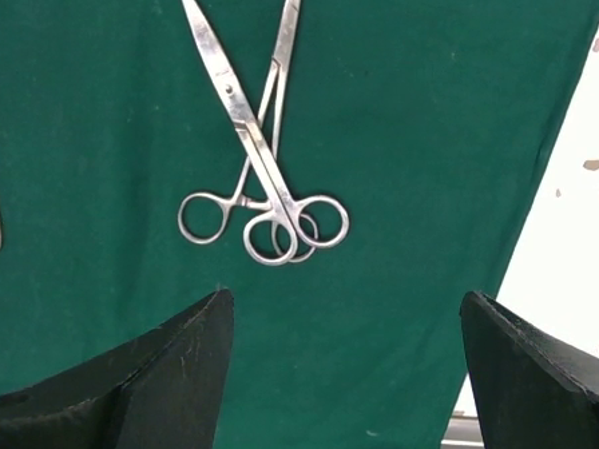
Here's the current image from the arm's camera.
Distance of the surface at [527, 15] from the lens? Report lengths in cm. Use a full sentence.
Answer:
Looking through the camera, the surface at [527, 15] is about 21.9 cm away.
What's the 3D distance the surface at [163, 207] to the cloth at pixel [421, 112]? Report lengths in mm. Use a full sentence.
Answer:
The segment joining the surface at [163, 207] and the cloth at pixel [421, 112] has a length of 134 mm.
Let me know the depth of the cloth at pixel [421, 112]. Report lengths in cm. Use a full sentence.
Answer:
The cloth at pixel [421, 112] lies at roughly 24.0 cm from the camera.
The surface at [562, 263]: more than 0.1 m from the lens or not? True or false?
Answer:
true
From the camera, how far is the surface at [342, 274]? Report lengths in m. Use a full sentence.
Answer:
Measured from the camera, the surface at [342, 274] is 0.278 m away.
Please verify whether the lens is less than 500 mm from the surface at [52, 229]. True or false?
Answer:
true
